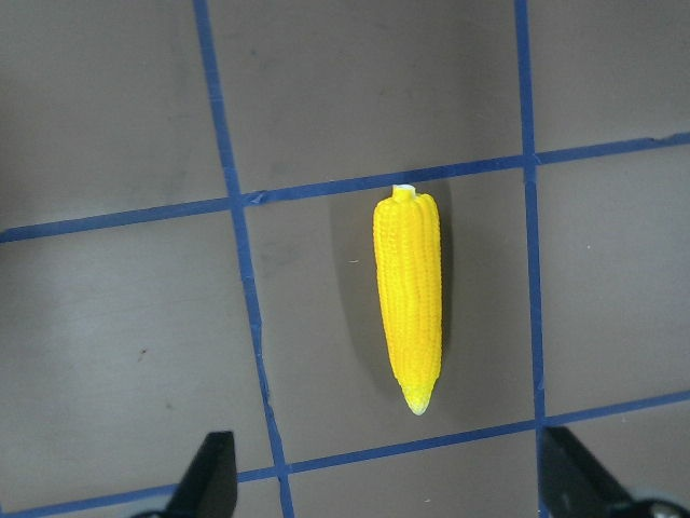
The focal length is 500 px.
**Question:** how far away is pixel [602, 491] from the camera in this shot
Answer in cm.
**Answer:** 11.0 cm

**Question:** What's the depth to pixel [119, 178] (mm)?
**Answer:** 375 mm

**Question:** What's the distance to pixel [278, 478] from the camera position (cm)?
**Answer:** 44.5 cm

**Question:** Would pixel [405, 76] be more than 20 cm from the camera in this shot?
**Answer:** Yes

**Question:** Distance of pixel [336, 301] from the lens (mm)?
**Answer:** 413 mm

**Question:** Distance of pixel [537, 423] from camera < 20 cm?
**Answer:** No

